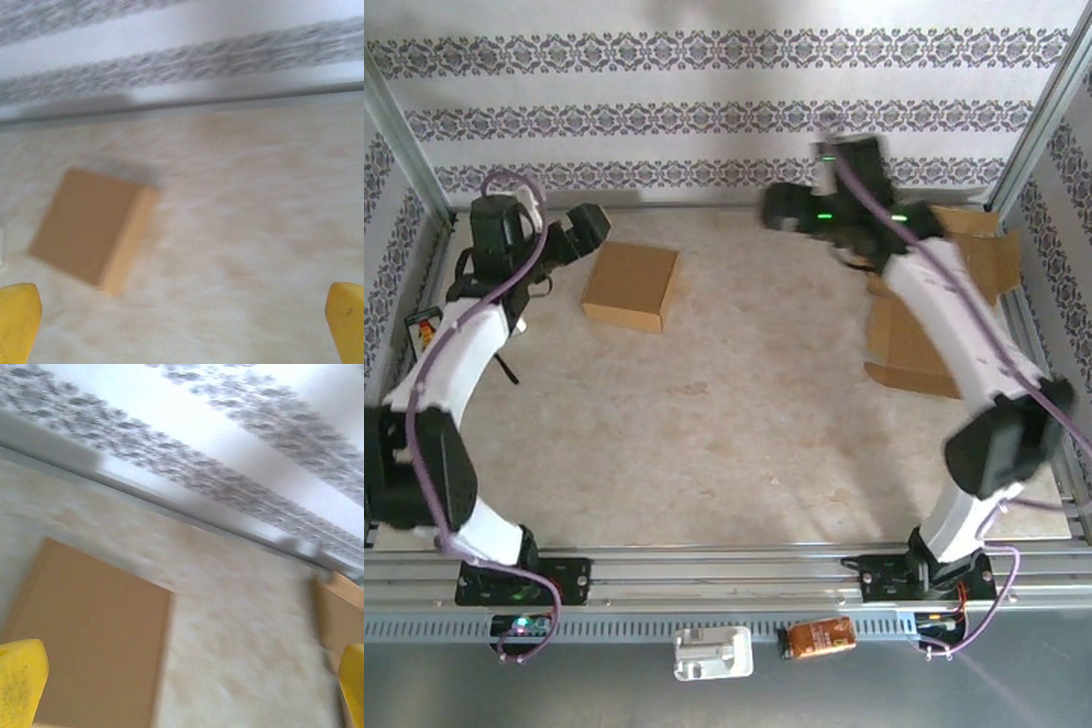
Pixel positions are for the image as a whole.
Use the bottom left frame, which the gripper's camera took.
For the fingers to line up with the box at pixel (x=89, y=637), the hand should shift 3.7 inches left.
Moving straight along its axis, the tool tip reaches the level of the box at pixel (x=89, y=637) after 5.5 inches.
